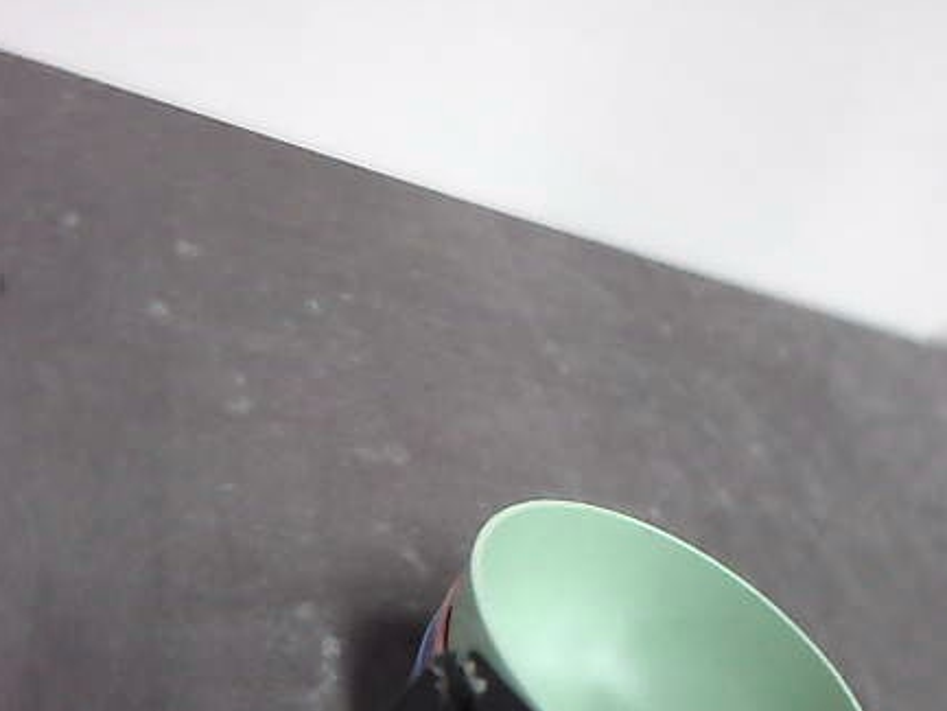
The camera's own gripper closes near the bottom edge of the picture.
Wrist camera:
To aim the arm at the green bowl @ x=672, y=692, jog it 8 centimetres to the right and 14 centimetres down.
